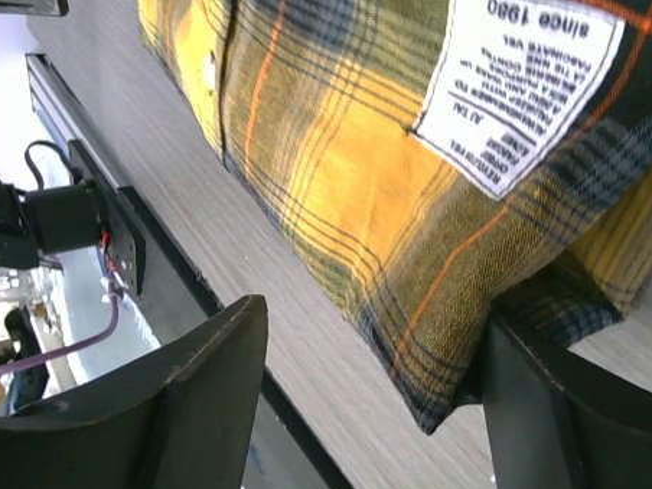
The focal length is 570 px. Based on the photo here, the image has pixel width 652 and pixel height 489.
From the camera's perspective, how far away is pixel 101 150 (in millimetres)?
577

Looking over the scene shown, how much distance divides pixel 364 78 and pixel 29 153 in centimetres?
55.2

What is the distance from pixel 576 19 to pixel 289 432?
0.985ft

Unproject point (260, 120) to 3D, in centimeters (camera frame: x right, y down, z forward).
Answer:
(-2.1, -4.1, 18.9)

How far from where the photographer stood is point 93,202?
0.552 meters

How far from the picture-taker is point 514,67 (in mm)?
129

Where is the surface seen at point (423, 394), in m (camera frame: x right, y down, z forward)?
(0.023, 0.036, 0.133)

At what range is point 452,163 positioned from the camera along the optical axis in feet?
0.469

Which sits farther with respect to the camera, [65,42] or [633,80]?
[65,42]

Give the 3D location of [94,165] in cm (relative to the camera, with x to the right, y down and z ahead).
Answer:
(-23.0, -7.9, 58.6)

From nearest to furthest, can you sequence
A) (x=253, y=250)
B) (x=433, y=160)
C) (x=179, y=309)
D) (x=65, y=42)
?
1. (x=433, y=160)
2. (x=253, y=250)
3. (x=179, y=309)
4. (x=65, y=42)

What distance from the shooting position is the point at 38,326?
3.776 ft

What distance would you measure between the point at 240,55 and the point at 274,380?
8.80 inches

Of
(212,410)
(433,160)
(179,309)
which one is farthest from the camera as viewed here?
(179,309)

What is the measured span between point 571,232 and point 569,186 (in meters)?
0.010

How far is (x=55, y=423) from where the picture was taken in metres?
0.064

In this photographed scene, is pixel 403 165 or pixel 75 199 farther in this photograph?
pixel 75 199

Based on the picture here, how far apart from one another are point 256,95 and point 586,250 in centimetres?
11.5

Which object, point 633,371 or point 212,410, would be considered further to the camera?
point 633,371

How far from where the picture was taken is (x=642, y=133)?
110 mm

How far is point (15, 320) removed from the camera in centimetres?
122.1

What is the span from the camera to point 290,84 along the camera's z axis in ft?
0.577
